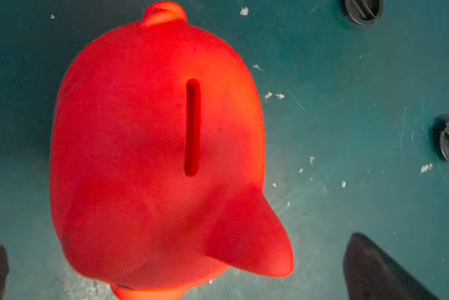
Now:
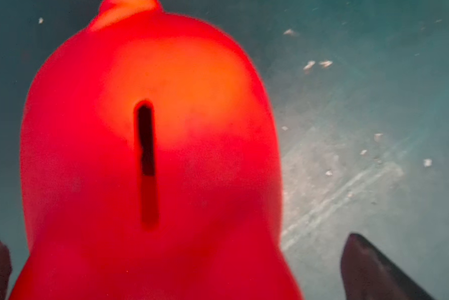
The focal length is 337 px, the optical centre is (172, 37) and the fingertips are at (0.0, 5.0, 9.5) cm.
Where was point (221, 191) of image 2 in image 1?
[239, 158]
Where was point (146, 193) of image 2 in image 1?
[188, 147]
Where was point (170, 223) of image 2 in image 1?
[204, 173]
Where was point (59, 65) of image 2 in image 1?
[119, 45]
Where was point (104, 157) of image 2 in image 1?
[164, 113]
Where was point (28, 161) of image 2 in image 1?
[90, 109]
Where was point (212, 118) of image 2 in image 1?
[237, 102]
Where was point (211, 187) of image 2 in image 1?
[233, 152]
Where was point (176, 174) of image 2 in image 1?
[212, 136]
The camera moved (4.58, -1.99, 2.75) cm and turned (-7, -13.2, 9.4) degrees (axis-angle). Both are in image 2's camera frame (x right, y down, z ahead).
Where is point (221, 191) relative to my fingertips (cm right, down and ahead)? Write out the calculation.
Match in image 1: (239, 158)
Lens distortion: small
Corrected for the turn = (239, 158) rotated by (7, 13.2, -9.4) degrees = (338, 102)
Shift in x = 338 − 221 = 117 px
Pixels from centre = 338 − 172 = 166 px
Depth = (focal length × move right − pixels from centre × move ahead) ÷ shift = (337 × 4.58 − 166 × 2.75) ÷ 117 = (1543.46 − 456.5) ÷ 117 = 1086.96 ÷ 117 = 9.3 cm
Right of the camera ≈ 1.3 cm
Down from the camera ≈ 3.9 cm
Offset = (right, down, depth) − fingertips = (1.3, 3.9, 9.3) − (0.0, 5.0, 9.5) = (1.3, -1.1, -0.2) cm
If I closed now, would that point be between the fingertips? maybe
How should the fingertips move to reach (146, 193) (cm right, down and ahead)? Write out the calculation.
Match in image 1: (188, 147)
Lens distortion: small
Corrected for the turn = (188, 147) rotated by (7, 13.2, -9.4) degrees = (281, 96)
Shift in x = 281 − 146 = 135 px
Pixels from centre = 281 − 172 = 109 px
Depth = (focal length × move right − pixels from centre × move ahead) ÷ shift = (337 × 4.58 − 109 × 2.75) ÷ 135 = (1543.46 − 299.75) ÷ 135 = 1243.71 ÷ 135 = 9.2 cm
Right of the camera ≈ -0.7 cm
Down from the camera ≈ 4.0 cm
Offset = (right, down, depth) − fingertips = (-0.7, 4.0, 9.2) − (0.0, 5.0, 9.5) = (-0.7, -1.0, -0.3) cm
If I closed now, would that point be between the fingertips? maybe
